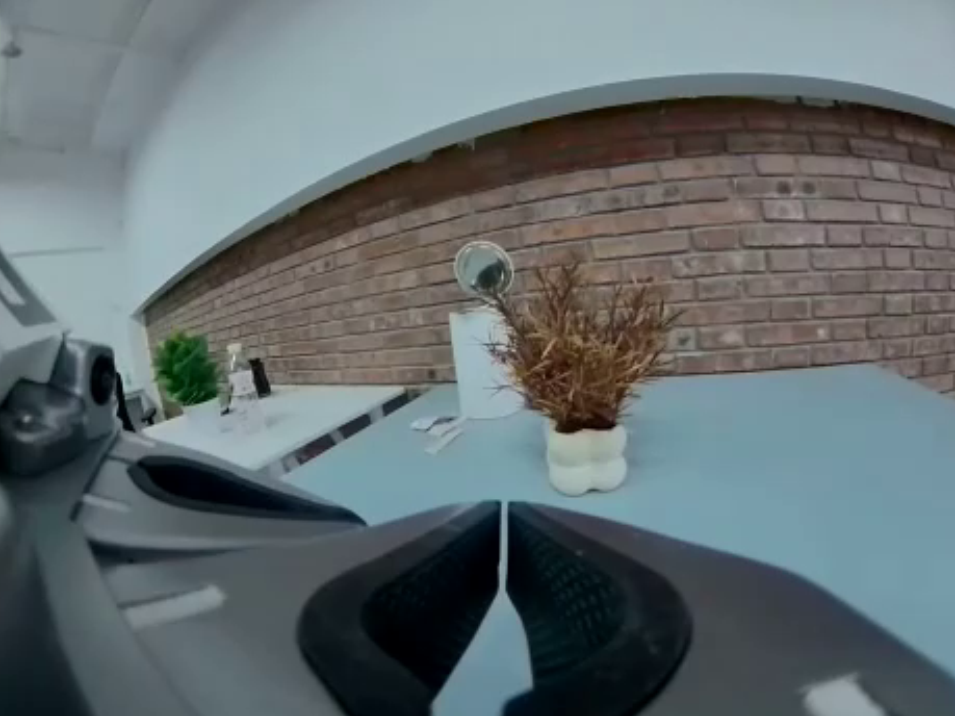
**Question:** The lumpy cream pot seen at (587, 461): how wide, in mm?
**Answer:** I'd estimate 89 millimeters.

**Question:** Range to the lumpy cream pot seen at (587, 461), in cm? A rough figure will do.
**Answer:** 33 centimeters or so.

